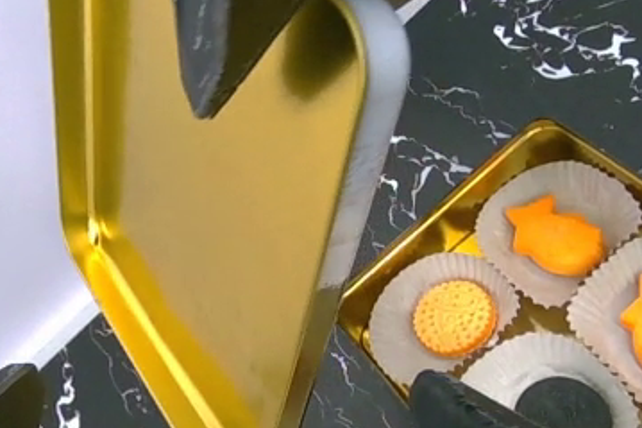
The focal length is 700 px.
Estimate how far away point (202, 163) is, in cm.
22.5
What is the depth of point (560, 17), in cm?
47.6
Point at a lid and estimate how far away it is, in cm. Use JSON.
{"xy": [211, 231], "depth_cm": 23.3}
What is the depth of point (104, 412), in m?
0.562
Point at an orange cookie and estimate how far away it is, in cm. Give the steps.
Pixel: (455, 317)
Edges: (417, 336), (492, 299)
Span in pixels = √((492 − 417)² + (336 − 299)²) = 84 px
True span ≈ 4.8 cm
Distance from the camera = focal length × true span / span in pixels = 700 × 4.8 / 84 = 40.0 cm
